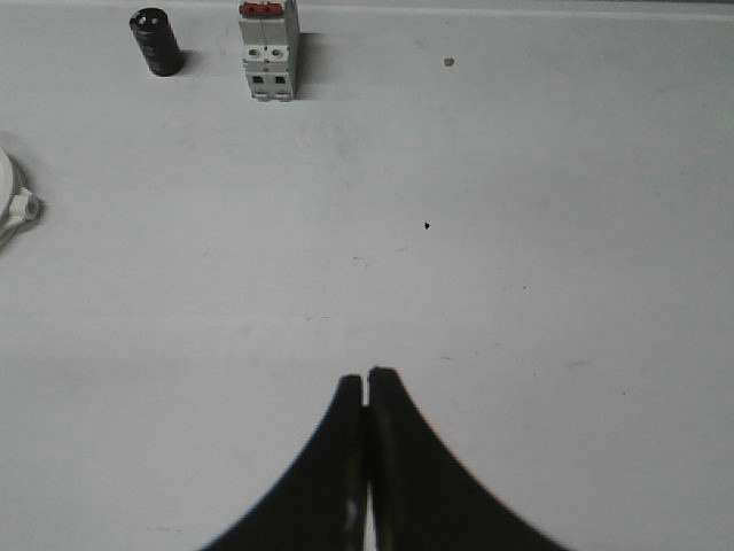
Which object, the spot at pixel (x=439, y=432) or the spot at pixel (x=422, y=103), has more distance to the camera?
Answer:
The spot at pixel (x=422, y=103).
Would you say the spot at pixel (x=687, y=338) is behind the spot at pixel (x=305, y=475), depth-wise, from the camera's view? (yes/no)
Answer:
yes
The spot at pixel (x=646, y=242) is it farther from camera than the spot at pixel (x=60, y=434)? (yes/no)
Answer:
yes
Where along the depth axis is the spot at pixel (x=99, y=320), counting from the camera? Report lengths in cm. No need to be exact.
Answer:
It's roughly 38 centimetres from the lens.
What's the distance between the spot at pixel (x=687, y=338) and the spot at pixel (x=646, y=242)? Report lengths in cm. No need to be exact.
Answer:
Close to 7 centimetres.
